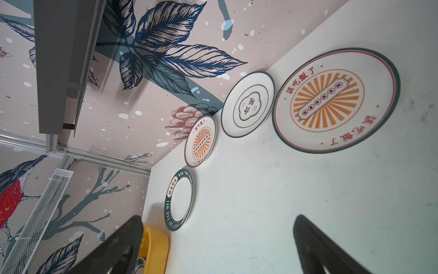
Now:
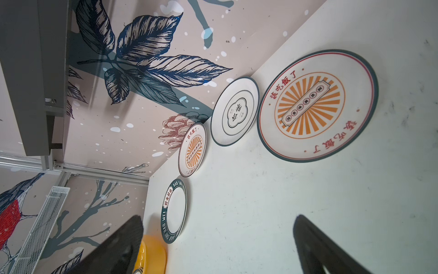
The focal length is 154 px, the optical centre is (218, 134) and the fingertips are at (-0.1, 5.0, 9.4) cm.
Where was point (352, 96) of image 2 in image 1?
[372, 93]
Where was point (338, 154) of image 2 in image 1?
[355, 146]
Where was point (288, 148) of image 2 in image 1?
[304, 140]
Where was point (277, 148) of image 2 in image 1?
[293, 140]
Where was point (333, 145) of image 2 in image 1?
[351, 138]
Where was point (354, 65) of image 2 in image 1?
[376, 63]
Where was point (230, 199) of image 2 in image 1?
[240, 189]
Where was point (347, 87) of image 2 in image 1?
[367, 84]
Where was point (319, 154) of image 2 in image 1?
[336, 146]
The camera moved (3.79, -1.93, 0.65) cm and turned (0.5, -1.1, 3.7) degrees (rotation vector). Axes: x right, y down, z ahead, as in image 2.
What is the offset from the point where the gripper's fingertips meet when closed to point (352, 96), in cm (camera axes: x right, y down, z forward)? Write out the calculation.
Match in image 1: (372, 93)
Lens distortion: small
Without the rotation = (372, 93) rotated by (-0.5, 1.1, -3.7) degrees = (375, 84)
Parallax in x = 375 - 352 = 23 px
Pixels from centre = 375 - 218 = 157 px
Depth = (focal length · move right - pixels from centre · move ahead) / parallax = (154 · 3.79 - 157 · 0.65) / 23 = (583.66 - 102.05) / 23 = 481.61 / 23 = 20.9 cm
Right of the camera ≈ 18.3 cm
Down from the camera ≈ -4.9 cm
From the fingertips = (right, down, depth) - fingertips = (18.3, -4.9, 20.9) - (-0.1, 5.0, 9.4) = (18.4, -9.9, 11.5) cm
Would the fingertips close on that exact spot? no
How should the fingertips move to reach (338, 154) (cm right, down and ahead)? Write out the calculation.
Match in image 1: (355, 146)
Lens distortion: small
Without the rotation = (355, 146) rotated by (-0.5, 1.1, -3.7) degrees = (361, 138)
Parallax in x = 361 - 338 = 23 px
Pixels from centre = 361 - 218 = 143 px
Depth = (focal length · move right - pixels from centre · move ahead) / parallax = (154 · 3.79 - 143 · 0.65) / 23 = (583.66 - 92.95) / 23 = 490.71 / 23 = 21.3 cm
Right of the camera ≈ 16.7 cm
Down from the camera ≈ 2.5 cm
From the fingertips = (right, down, depth) - fingertips = (16.7, 2.5, 21.3) - (-0.1, 5.0, 9.4) = (16.8, -2.5, 11.9) cm
Would the fingertips close on that exact spot? no
